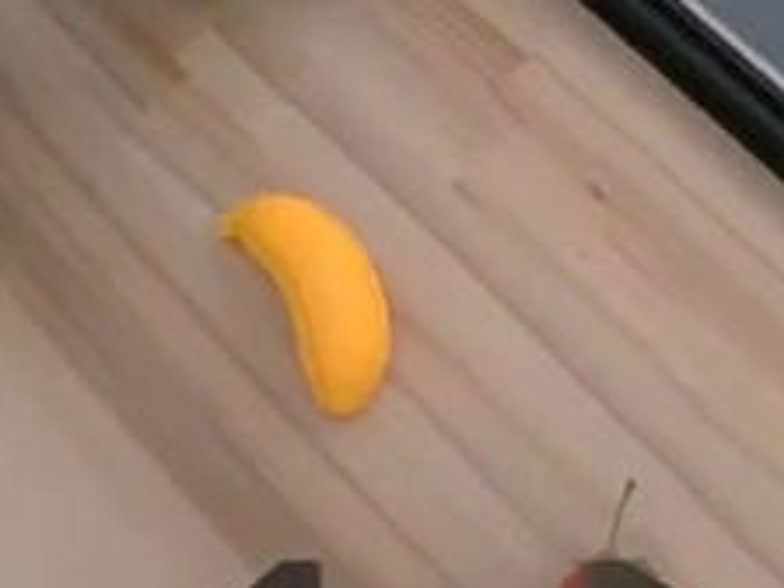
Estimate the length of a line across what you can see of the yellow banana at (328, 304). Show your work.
True span ≈ 8.7 cm
Opposite edges: (265, 193), (376, 387)
Span in the image = sqrt((376 - 265)^2 + (387 - 193)^2) = 224 px
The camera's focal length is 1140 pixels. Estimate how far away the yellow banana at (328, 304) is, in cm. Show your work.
Depth = focal length * true span / span in the image = 1140 * 8.7 / 224 = 44.3 cm
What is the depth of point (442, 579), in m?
0.422
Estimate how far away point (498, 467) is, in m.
0.437
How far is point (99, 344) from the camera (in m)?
0.443
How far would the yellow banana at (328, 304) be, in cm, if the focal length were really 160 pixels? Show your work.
Depth = focal length * true span / span in the image = 160 * 8.7 / 224 = 6.2 cm
